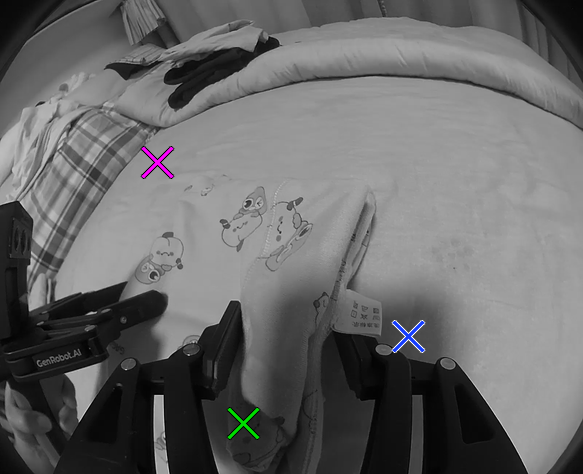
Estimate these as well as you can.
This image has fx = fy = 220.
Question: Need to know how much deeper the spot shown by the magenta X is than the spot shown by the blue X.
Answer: About 11.5 inches

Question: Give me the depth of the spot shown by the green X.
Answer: About 2.9 inches

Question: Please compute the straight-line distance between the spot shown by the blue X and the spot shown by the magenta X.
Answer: About 20.2 inches

